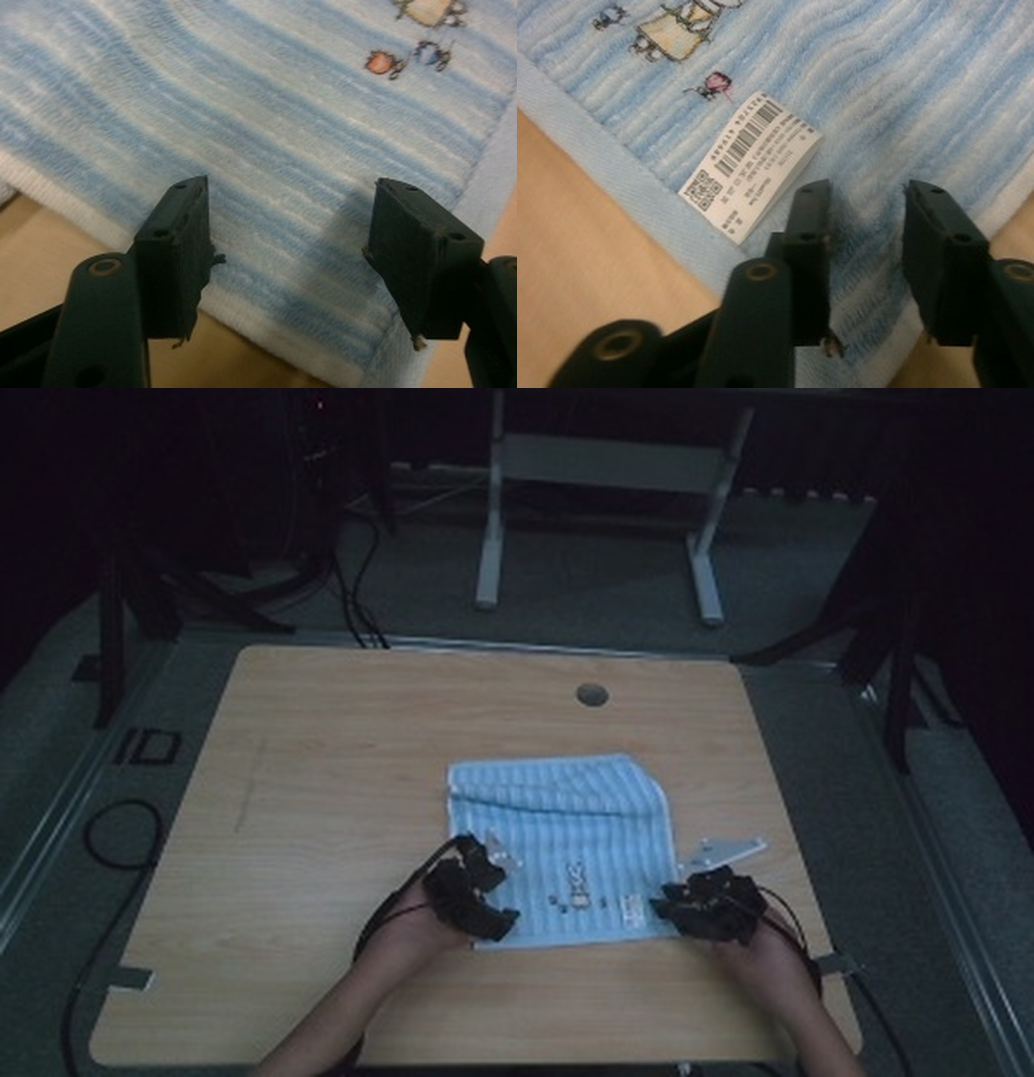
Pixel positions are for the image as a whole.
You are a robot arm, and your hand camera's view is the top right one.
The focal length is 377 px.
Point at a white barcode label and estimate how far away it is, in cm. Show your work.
Position in the image: (751, 164)
Opposite edges: (708, 220), (791, 112)
Apparent size = sqrt((791 - 708)**2 + (220 - 112)**2) = 136 px
Actual size ~ 4.4 cm
Distance from the camera = focal length * actual size / apparent size = 377 * 4.4 / 136 = 12.2 cm
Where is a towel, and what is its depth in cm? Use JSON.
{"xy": [948, 75], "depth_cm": 11.6}
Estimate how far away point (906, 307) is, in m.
0.090
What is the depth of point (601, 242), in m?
0.113
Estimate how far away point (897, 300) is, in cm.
9.1
